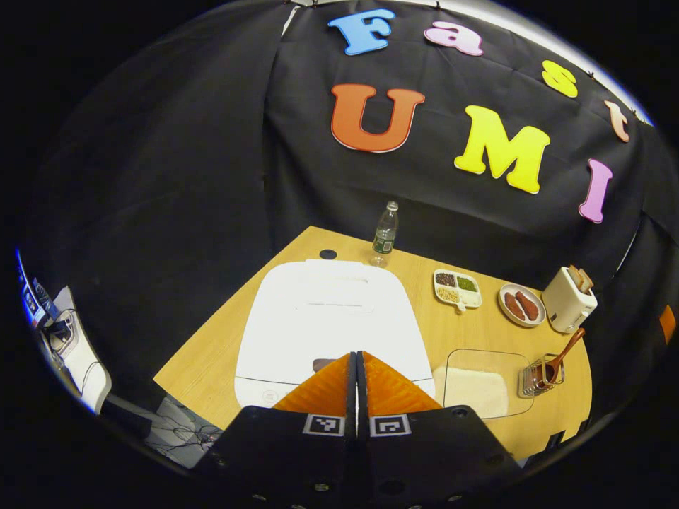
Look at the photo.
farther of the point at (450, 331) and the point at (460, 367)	point at (450, 331)
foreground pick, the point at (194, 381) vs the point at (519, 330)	point at (194, 381)
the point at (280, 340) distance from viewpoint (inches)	10.1
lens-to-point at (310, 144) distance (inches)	30.1
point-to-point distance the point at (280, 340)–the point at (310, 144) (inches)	30.8
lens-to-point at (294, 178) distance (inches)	33.8
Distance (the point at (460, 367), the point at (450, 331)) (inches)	5.2
